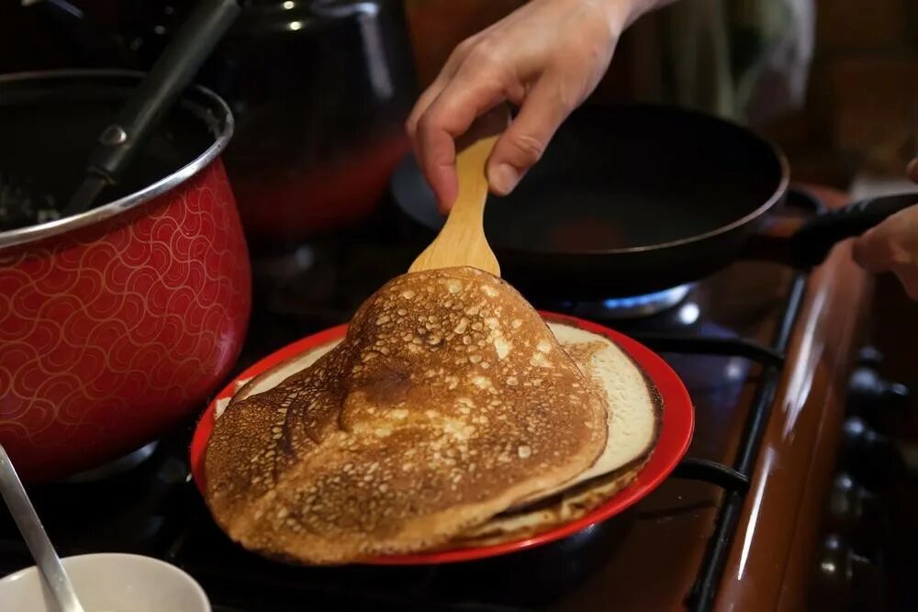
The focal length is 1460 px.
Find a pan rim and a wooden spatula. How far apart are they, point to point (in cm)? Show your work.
Pan rim: pixel (660, 245), depth ≈ 81.4 cm
Wooden spatula: pixel (467, 204), depth ≈ 83.0 cm
Gap across the image ≈ 11.0 cm
Depth gap = 83.0 − 81.4 = 1.6 cm
Total distance = √(gap across the image² + depth gap²) = √(11.0² + 1.6²) = 11.1 cm
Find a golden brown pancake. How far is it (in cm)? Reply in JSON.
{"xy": [406, 428], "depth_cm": 68.5}
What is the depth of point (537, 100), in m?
0.836
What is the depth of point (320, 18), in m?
0.877
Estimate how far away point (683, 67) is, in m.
1.136
